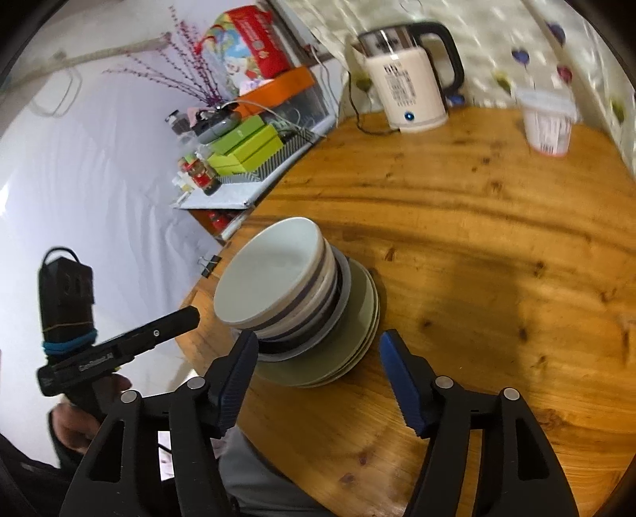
Input: Can you tell how far pixel <366, 84> is from the camera, in mm? Number only.
Output: 575
Input: How long would a straight line from pixel <411, 341> to pixel <442, 159> be, in mm? Number only.
Output: 298
Input: How far is pixel <485, 213> to pixel <123, 282>, in mm? Number only.
Output: 1360
Input: Where along the depth axis is pixel <450, 387>, counting from the camera, in mm? Number only.
Output: 70
Input: Who's closer to the camera, pixel <482, 172> or pixel <485, 213>?
Output: pixel <485, 213>
Input: how far is pixel <450, 387> from pixel <482, 172> in real life
(Unit: mm) Number only.
Output: 336
Input: At what distance from the camera does pixel <123, 282> appear, in mm? Number only.
Output: 932
Input: What's the range from the camera to pixel <411, 341>, in mm? Number only.
Output: 202
